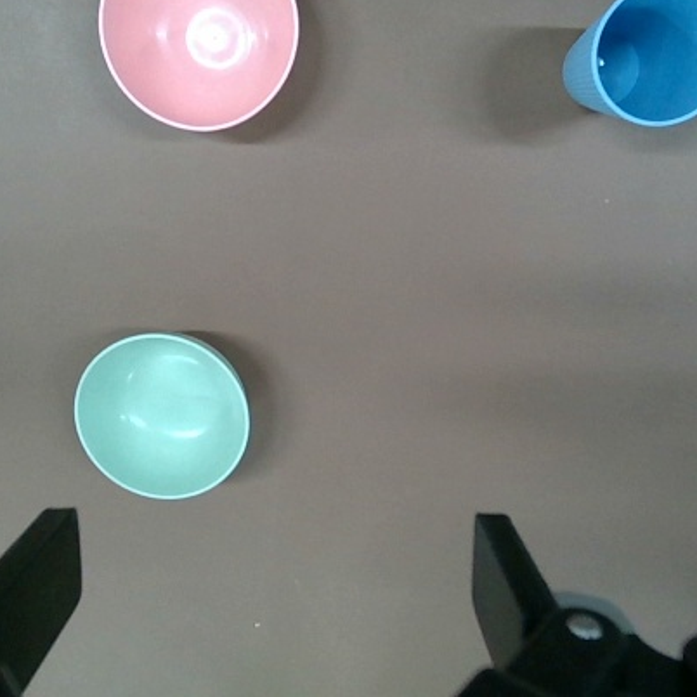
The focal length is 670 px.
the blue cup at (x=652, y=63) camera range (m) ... 0.463
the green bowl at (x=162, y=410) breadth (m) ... 0.134
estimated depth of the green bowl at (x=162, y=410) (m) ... 0.559
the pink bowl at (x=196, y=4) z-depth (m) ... 0.481
